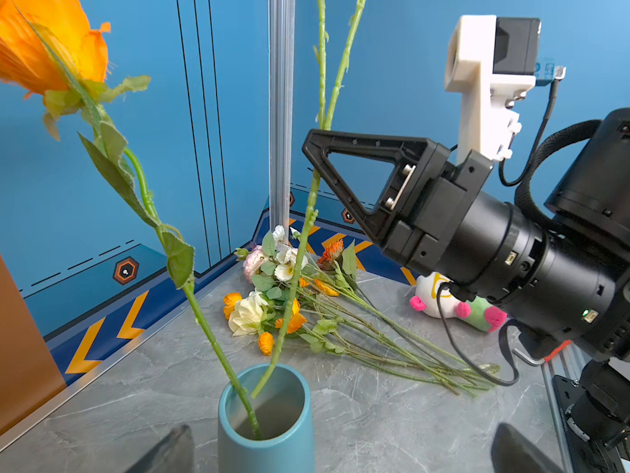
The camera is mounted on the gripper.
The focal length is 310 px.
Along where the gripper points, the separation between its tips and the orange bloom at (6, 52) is 0.10 metres.
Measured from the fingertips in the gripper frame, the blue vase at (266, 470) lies 0.06 metres to the left, 0.14 metres down and 0.08 metres forward.
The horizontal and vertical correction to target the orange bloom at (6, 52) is 0.15 metres to the left and 0.11 metres up.
